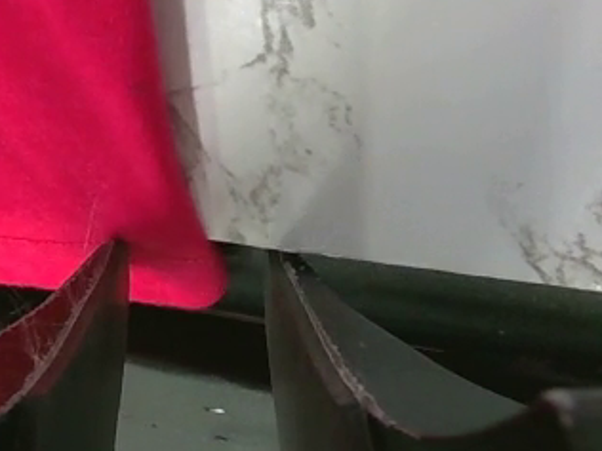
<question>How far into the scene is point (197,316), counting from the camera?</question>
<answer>About 15.7 centimetres.</answer>
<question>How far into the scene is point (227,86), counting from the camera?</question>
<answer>About 11.7 centimetres.</answer>
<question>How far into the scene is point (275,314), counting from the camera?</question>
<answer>About 13.2 centimetres.</answer>
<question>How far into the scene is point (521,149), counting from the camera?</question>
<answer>About 10.8 centimetres.</answer>
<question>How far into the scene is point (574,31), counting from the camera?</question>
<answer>About 9.7 centimetres.</answer>
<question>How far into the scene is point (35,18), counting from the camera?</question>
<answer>About 11.6 centimetres.</answer>
